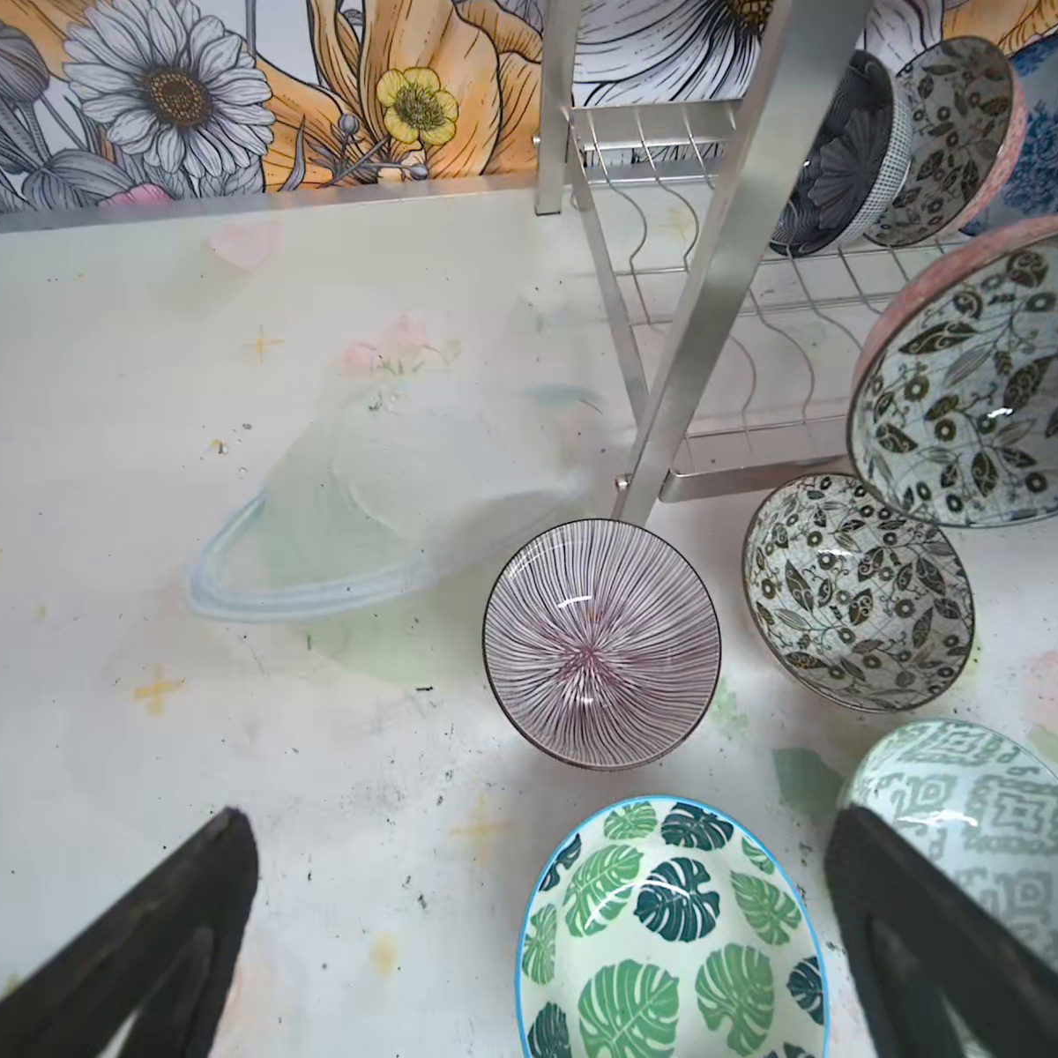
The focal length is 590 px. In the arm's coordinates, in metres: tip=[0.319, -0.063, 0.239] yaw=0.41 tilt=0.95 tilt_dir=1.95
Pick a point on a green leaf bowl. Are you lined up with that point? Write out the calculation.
Green leaf bowl: pixel (662, 934)
Where the gripper would land if it went straight down: (523, 846)
Gap right in the image ≈ 0.065 m
Gap up in the image ≈ -0.035 m
Image right, in the arm's axes = (cos(yaw), sin(yaw)) = (cos(0.41), sin(0.41)) = (0.917, 0.399)
Image up, in the arm's axes = (-sin(yaw), cos(yaw)) = (-0.399, 0.917)
Move = gap right · image right + gap up · image up = 0.065 · (0.917, 0.399) + (-0.035) · (-0.399, 0.917) = (0.074, -0.006) m
Target = tip + move = (0.319, -0.063) + (0.074, -0.006) = (0.393, -0.069) m
Distance to move = √(0.074² + (-0.006)²) = 0.074 m
Lined up (within 0.02 m)? 0.074 ≥ 0.02, so no
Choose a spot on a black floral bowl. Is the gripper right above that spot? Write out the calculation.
Black floral bowl: pixel (858, 592)
Where the gripper would land if it went straight down: (523, 846)
Gap right in the image ≈ 0.194 m
Gap up in the image ≈ 0.120 m
Image right, in the arm's axes = (cos(yaw), sin(yaw)) = (cos(0.41), sin(0.41)) = (0.917, 0.399)
Image up, in the arm's axes = (-sin(yaw), cos(yaw)) = (-0.399, 0.917)
Move = gap right · image right + gap up · image up = 0.194 · (0.917, 0.399) + 0.120 · (-0.399, 0.917) = (0.130, 0.187) m
Target = tip + move = (0.319, -0.063) + (0.130, 0.187) = (0.449, 0.124) m
Distance to move = √(0.130² + 0.187²) = 0.228 m
Lined up (within 0.02 m)? 0.228 ≥ 0.02, so no
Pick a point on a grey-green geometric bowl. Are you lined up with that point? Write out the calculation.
Grey-green geometric bowl: pixel (1004, 823)
Where the gripper would land if it went straight down: (523, 846)
Gap right in the image ≈ 0.227 m
Gap up in the image ≈ 0.006 m
Image right, in the arm's axes = (cos(yaw), sin(yaw)) = (cos(0.41), sin(0.41)) = (0.917, 0.399)
Image up, in the arm's axes = (-sin(yaw), cos(yaw)) = (-0.399, 0.917)
Move = gap right · image right + gap up · image up = 0.227 · (0.917, 0.399) + 0.006 · (-0.399, 0.917) = (0.206, 0.096) m
Target = tip + move = (0.319, -0.063) + (0.206, 0.096) = (0.525, 0.033) m
Distance to move = √(0.206² + 0.096²) = 0.227 m
Lined up (within 0.02 m)? 0.227 ≥ 0.02, so no
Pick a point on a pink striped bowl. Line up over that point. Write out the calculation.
Pink striped bowl: pixel (601, 640)
Where the gripper would land if it went straight down: (523, 846)
Gap right in the image ≈ 0.042 m
Gap up in the image ≈ 0.093 m
Image right, in the arm's axes = (cos(yaw), sin(yaw)) = (cos(0.41), sin(0.41)) = (0.917, 0.399)
Image up, in the arm's axes = (-sin(yaw), cos(yaw)) = (-0.399, 0.917)
Move = gap right · image right + gap up · image up = 0.042 · (0.917, 0.399) + 0.093 · (-0.399, 0.917) = (0.001, 0.102) m
Target = tip + move = (0.319, -0.063) + (0.001, 0.102) = (0.320, 0.039) m
Distance to move = √(0.001² + 0.102²) = 0.102 m
Lined up before moving (within 0.02 m)? 0.102 ≥ 0.02, so no
